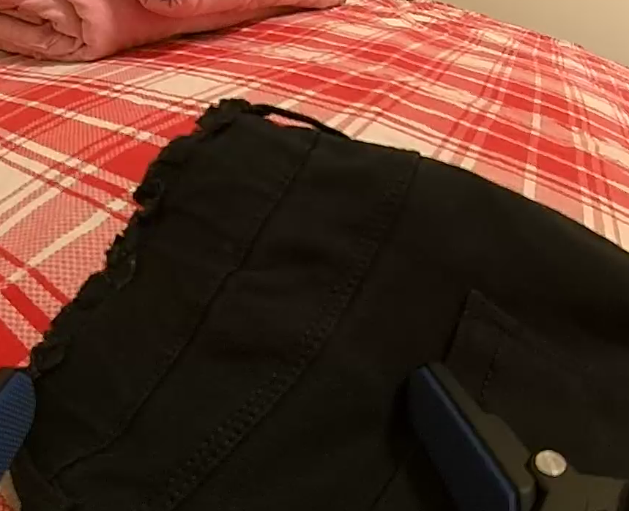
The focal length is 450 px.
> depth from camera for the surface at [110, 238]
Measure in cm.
16.6 cm from the camera.
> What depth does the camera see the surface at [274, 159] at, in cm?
13.7 cm, roughly.
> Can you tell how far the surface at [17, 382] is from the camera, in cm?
About 8.7 cm.
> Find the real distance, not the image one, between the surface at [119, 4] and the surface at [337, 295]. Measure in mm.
Best guess: 375 mm.
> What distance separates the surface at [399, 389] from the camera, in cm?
It's 11.0 cm away.
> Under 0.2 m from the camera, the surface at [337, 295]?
yes
